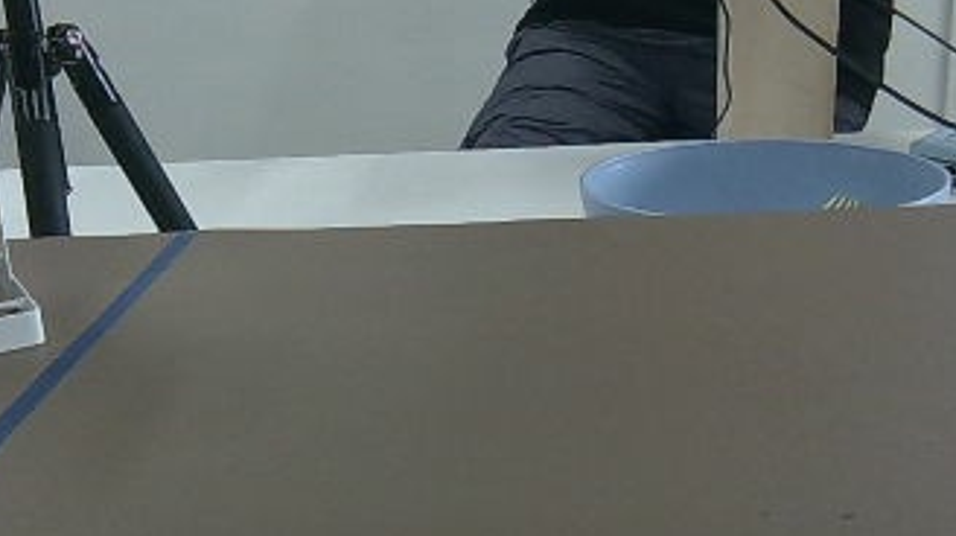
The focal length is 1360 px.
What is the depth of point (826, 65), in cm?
118.3
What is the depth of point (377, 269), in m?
0.60
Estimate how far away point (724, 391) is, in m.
0.45
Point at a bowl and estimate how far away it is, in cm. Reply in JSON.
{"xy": [718, 176], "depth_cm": 81.9}
